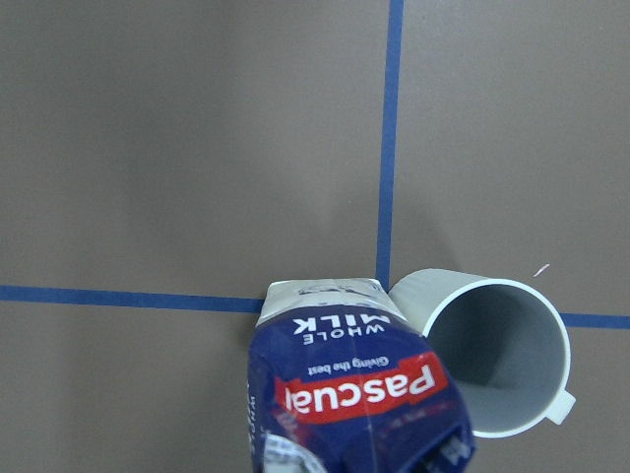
Prompt: Tell me the distance between the camera and the spot at (293, 68).
Response: 32.0 cm, roughly.

Prompt: Is the cup @ (493, 354) more distant from the camera than 22 cm? True or false?
Response: True.

Prompt: What's the distance to the spot at (50, 402) from the camera position?
Response: It's about 31.1 cm away.

Prompt: Find the depth of the carton @ (353, 393).
Response: Looks like 15.8 cm.

Prompt: I want to know how far the carton @ (353, 393) is from the cup @ (493, 354).
Response: My estimate is 18.7 cm.

Prompt: Checking: how far is the spot at (390, 98) from my camera right now?
Response: Roughly 32.7 cm.

